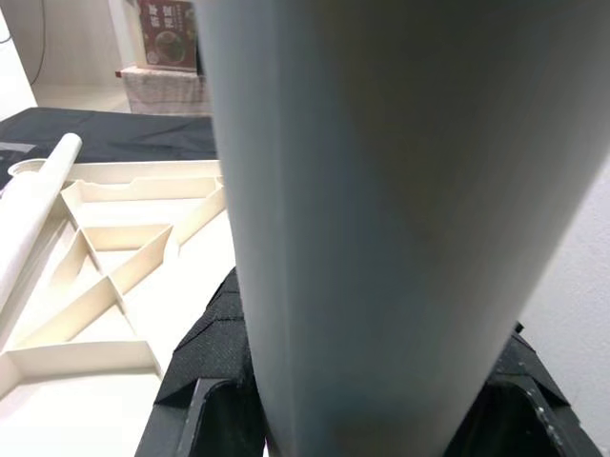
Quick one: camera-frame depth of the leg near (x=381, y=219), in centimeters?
4.3cm
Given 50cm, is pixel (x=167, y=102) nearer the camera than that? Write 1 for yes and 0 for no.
0
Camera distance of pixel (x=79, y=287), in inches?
14.3in
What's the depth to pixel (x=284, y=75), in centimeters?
3.7cm
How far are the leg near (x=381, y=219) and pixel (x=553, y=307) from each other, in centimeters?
36.8cm
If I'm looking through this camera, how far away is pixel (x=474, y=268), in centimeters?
4.7cm
